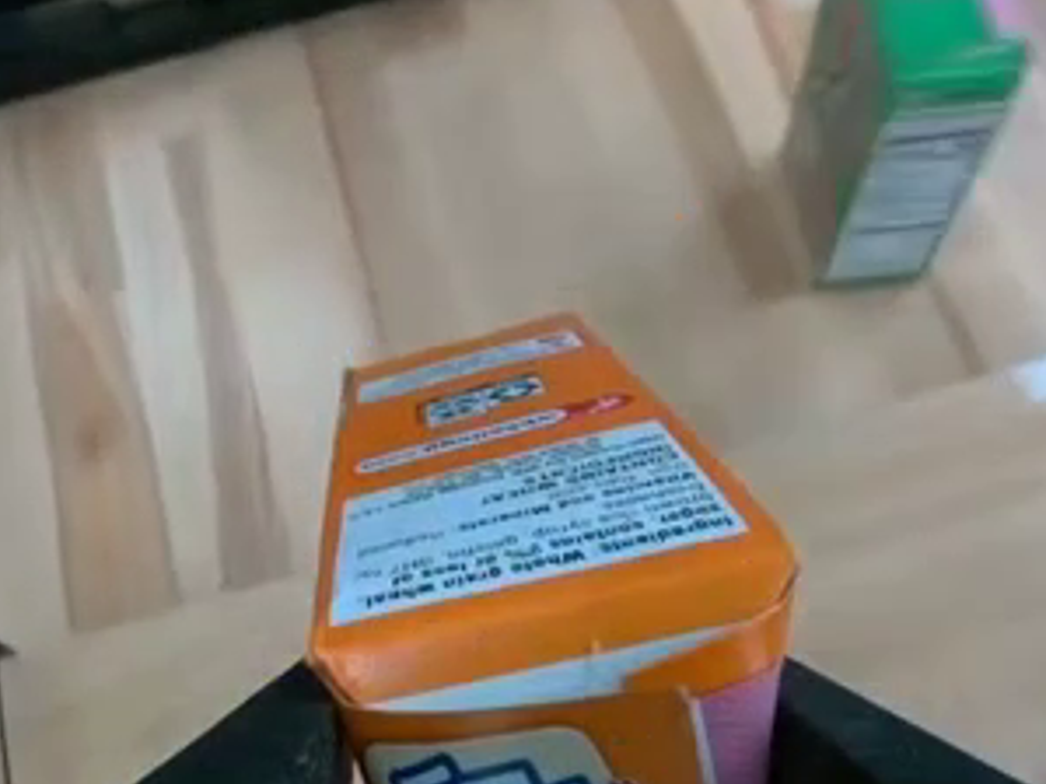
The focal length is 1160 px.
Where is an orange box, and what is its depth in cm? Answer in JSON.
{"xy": [554, 582], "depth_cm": 9.4}
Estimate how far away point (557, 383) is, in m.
0.139
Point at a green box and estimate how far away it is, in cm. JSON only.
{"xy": [911, 78], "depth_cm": 33.9}
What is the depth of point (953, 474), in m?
0.372
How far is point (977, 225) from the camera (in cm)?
45.1
